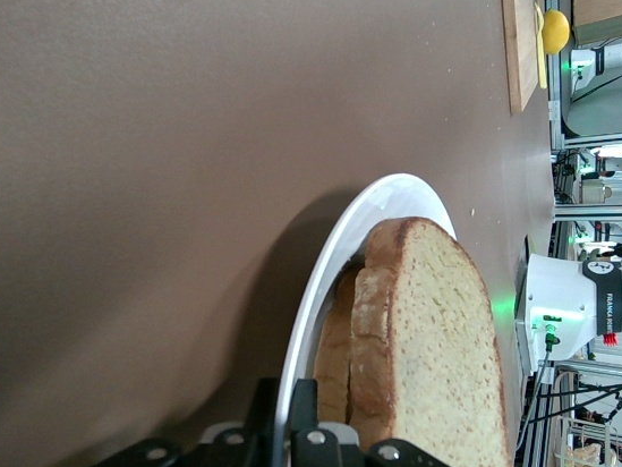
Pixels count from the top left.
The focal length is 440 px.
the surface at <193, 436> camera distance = 0.140 meters
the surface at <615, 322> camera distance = 0.671 meters
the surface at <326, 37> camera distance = 0.212 meters
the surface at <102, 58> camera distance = 0.116 meters
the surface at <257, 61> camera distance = 0.169 meters
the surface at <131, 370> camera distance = 0.121 meters
